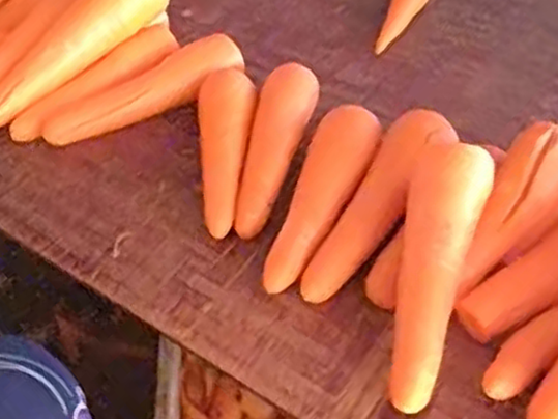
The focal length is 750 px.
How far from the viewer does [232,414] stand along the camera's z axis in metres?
0.593

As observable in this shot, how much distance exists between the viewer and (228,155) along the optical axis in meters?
0.619

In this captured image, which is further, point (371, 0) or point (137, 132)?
point (371, 0)

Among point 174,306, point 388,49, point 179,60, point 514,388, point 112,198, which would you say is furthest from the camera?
point 388,49

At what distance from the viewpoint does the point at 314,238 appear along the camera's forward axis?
0.569 meters

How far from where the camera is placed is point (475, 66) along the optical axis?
77.6cm

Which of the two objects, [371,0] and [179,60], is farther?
[371,0]

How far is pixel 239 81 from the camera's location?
0.671m

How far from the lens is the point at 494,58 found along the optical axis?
0.783 metres

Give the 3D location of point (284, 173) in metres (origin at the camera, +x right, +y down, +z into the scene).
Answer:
(0.004, -0.029, 0.616)

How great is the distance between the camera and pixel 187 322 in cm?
53.2

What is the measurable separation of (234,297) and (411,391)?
146 millimetres

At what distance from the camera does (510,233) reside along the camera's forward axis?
1.818ft

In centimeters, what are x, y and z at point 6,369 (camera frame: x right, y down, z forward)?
(-14.2, 8.4, 38.0)

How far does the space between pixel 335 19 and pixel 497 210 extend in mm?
365

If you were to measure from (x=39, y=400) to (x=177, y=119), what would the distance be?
1.166 ft

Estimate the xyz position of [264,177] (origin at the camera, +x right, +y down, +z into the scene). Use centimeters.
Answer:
(-1.2, -2.6, 61.3)

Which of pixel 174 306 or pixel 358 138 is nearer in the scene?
pixel 174 306

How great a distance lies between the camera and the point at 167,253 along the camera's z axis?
0.570m

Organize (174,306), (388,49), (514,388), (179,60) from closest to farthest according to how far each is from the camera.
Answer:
(514,388) → (174,306) → (179,60) → (388,49)

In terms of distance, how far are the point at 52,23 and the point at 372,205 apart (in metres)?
0.337

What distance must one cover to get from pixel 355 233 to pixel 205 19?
379mm

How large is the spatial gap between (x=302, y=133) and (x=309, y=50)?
192mm
